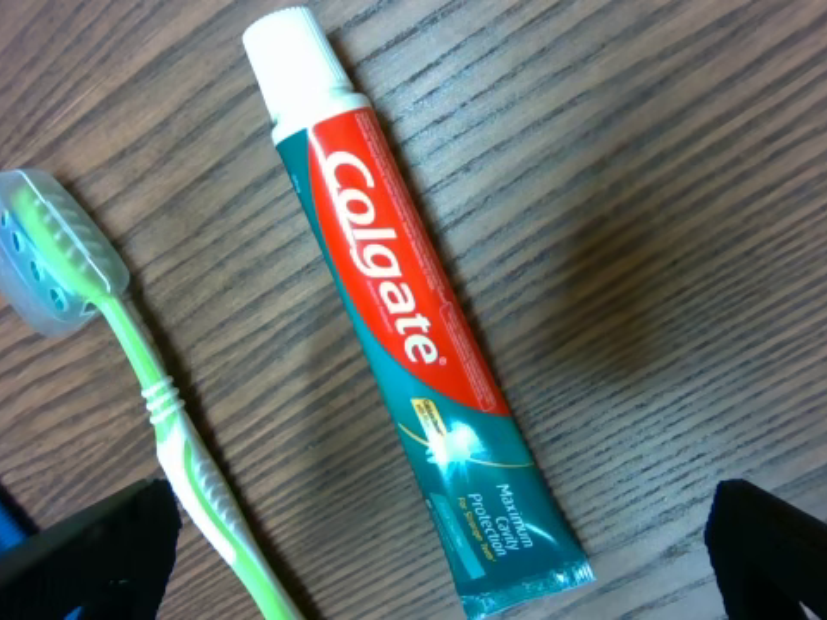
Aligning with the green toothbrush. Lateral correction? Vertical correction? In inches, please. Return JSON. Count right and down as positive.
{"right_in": -3.5, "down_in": -1.0}
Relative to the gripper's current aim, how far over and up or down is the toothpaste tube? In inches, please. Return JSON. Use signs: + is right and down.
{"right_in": 0.8, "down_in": 1.6}
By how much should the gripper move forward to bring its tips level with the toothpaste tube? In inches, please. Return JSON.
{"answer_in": 1.0}
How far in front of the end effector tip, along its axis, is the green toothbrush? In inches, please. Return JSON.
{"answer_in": 1.9}
